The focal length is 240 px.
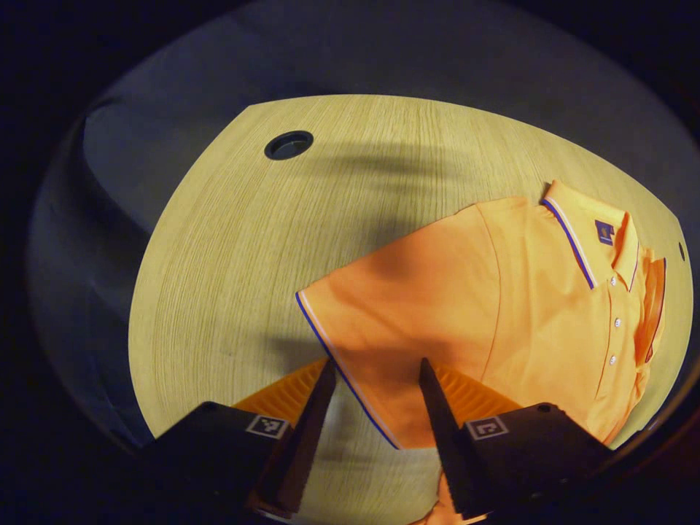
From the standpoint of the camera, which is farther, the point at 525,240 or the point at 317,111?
the point at 317,111

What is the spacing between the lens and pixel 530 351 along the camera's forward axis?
0.121 meters

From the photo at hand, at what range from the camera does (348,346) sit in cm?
14.5

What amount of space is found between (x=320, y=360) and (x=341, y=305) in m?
0.044

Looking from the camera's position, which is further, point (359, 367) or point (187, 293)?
point (187, 293)

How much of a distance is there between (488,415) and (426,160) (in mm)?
222

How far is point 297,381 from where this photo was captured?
0.111 metres

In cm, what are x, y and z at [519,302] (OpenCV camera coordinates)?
(12.5, 3.4, 13.8)

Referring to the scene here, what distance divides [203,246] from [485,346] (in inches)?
9.91

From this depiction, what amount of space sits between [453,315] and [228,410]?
5.79 inches

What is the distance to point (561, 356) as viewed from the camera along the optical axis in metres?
0.107

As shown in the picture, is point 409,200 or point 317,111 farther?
point 317,111

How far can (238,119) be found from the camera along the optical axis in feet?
0.854

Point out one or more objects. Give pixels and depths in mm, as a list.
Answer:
- orange polo shirt [537, 306]: 126 mm
- wooden table [238, 241]: 184 mm

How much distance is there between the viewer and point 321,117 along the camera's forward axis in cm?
22.9

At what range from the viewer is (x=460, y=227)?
16.3cm

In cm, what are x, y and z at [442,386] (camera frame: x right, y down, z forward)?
(4.7, 7.5, 10.1)

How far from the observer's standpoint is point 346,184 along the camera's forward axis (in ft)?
0.618
